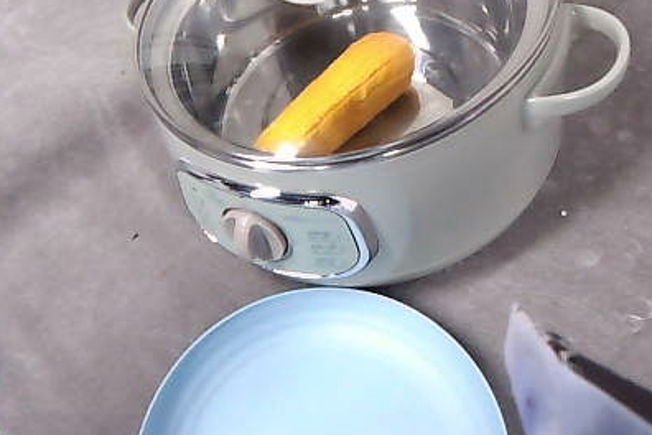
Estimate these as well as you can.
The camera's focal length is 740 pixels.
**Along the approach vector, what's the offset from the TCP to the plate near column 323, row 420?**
Approximately 9.0 in.

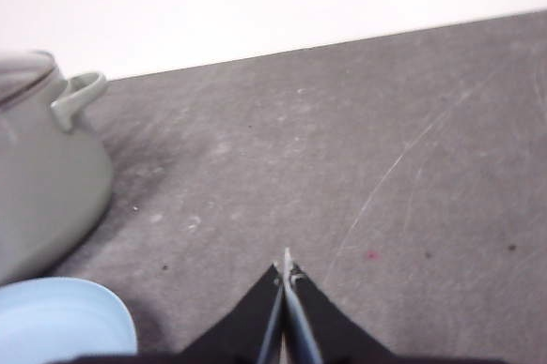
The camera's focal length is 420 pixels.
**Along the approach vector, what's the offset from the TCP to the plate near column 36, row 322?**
Approximately 5.1 in.

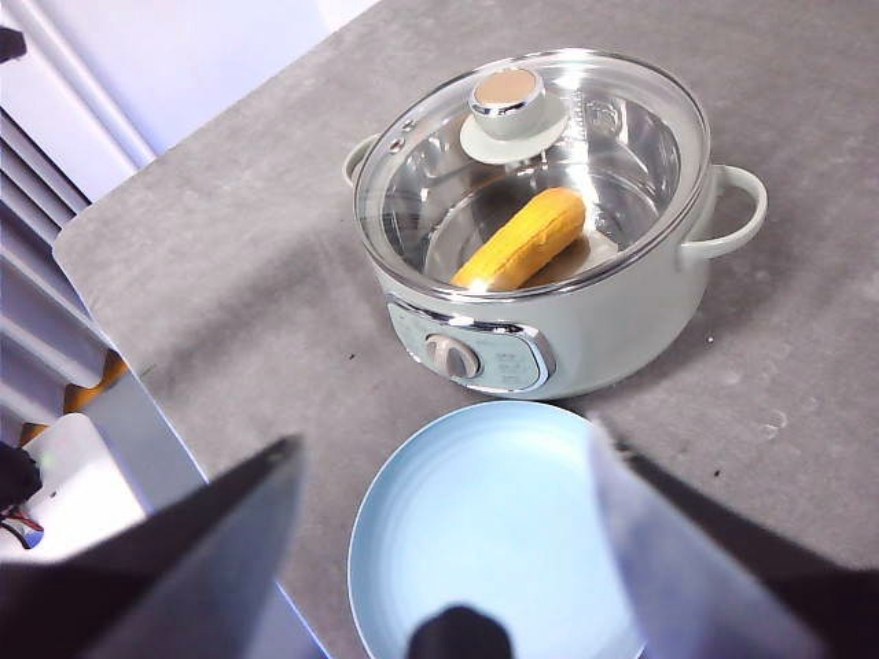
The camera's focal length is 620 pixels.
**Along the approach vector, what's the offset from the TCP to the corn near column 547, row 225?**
Approximately 13.2 in.

